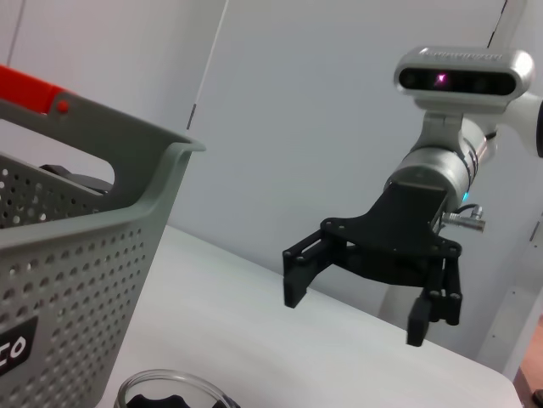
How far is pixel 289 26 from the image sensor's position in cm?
80.4

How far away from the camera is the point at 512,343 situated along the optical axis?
1.69m

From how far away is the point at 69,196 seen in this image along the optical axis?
15.08 inches

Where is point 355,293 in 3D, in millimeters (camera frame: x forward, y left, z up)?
(821, -141, -136)

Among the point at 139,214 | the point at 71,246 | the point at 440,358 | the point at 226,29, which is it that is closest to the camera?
the point at 71,246

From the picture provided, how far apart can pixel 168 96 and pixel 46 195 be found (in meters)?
0.48

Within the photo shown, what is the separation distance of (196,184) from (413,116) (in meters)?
0.36

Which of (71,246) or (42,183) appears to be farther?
(42,183)

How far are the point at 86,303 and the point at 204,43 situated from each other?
2.183 feet

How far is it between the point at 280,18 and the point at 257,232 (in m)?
0.34

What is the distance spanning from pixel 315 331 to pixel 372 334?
10.6cm

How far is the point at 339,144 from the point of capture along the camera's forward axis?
2.638 ft

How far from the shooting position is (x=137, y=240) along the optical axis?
0.29 metres

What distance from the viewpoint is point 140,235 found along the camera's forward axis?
293 millimetres

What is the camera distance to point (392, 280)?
33.9cm

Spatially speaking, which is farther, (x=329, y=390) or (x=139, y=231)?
(x=329, y=390)

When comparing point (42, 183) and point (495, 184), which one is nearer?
point (42, 183)

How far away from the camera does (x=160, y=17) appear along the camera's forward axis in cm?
74.3

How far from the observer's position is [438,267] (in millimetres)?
325

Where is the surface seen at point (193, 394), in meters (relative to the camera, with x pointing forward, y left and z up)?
(0.412, 0.058, -0.148)

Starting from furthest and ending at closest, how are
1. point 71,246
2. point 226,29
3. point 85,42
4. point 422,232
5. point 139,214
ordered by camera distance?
point 226,29
point 85,42
point 422,232
point 139,214
point 71,246

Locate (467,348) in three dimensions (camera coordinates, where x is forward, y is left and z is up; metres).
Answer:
(0.905, -0.348, -0.244)

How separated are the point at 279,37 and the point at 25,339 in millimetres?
685
